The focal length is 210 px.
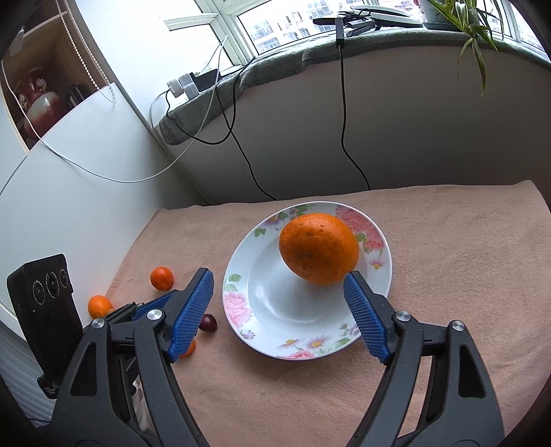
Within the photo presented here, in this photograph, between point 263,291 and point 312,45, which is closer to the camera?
point 263,291

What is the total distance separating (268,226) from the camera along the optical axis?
26.6 centimetres

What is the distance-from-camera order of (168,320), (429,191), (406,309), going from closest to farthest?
(168,320) → (406,309) → (429,191)

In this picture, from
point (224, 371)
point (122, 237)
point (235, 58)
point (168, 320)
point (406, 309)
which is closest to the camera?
point (168, 320)

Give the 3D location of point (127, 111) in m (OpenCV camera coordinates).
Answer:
(-0.410, -0.289, 0.421)

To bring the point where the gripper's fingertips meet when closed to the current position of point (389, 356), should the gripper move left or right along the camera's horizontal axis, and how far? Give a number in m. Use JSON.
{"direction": "right", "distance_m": 0.039}

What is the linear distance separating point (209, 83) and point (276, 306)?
48.3 cm

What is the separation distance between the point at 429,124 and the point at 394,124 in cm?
6.9

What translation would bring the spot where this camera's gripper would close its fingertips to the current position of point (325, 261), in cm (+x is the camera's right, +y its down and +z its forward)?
(3.9, 0.0, 4.0)

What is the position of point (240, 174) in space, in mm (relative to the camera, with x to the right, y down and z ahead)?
(-89, -104, 512)

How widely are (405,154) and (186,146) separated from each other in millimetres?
513

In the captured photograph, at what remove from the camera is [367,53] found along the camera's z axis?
227 mm

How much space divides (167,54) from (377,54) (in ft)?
2.199

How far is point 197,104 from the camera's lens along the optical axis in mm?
391

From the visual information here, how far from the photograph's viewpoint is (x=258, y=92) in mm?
335

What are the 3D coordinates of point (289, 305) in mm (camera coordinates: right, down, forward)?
(13, 93, 209)

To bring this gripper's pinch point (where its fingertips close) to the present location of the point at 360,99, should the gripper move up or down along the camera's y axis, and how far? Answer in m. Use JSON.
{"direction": "up", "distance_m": 0.230}

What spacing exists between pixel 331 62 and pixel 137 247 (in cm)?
57.1

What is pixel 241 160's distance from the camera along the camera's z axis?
0.474m

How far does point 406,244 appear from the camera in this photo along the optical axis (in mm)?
198

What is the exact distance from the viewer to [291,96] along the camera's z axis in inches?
12.78

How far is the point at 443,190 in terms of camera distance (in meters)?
0.212

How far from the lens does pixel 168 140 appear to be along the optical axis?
0.489 metres

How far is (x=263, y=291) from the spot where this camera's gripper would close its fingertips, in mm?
112

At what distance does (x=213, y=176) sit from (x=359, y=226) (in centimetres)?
45.1

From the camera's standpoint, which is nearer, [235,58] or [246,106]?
[246,106]
